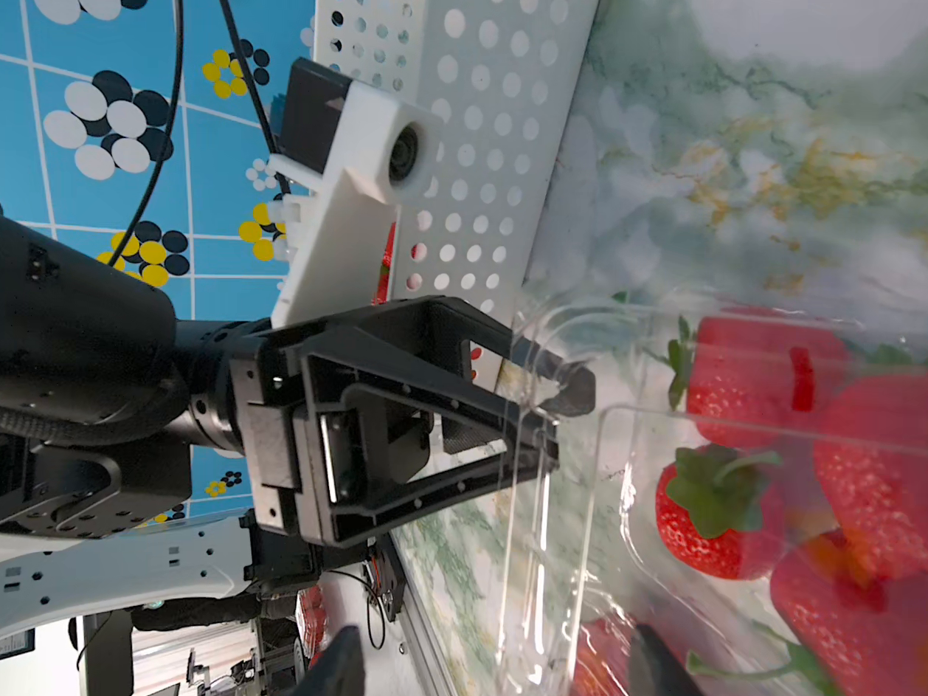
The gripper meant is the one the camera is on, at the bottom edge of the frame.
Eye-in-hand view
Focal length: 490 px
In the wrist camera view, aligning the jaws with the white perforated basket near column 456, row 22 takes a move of 0.012 metres left and 0.117 metres up.
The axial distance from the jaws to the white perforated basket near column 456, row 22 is 0.178 metres.
